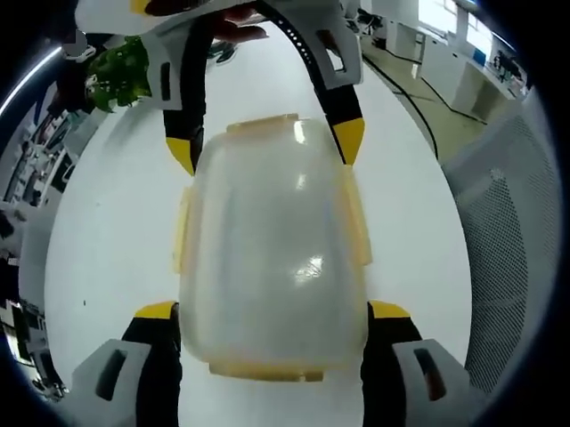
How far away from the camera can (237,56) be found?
43.3 centimetres

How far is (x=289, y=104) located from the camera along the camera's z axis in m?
0.26

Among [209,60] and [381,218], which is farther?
[209,60]

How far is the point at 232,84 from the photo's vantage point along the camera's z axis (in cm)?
33.1

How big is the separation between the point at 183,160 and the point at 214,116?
0.21 m

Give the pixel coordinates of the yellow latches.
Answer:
[358, 218]

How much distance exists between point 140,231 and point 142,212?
31 millimetres

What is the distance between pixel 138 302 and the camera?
17.0cm

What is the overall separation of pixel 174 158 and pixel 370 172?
281mm

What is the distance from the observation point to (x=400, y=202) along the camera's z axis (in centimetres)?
16.9

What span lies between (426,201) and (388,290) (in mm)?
108

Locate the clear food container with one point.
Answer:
(272, 267)

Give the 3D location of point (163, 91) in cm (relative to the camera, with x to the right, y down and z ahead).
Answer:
(-7.1, -7.6, 7.9)

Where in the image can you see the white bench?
(410, 178)

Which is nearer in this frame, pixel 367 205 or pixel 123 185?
pixel 367 205

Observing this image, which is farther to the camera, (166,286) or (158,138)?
(158,138)

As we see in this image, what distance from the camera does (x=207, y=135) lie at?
262 mm

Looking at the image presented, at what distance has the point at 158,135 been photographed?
30.3 centimetres

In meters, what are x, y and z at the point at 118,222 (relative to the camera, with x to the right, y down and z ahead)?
(-0.275, 0.011, 0.231)

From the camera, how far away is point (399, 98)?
1.41 meters
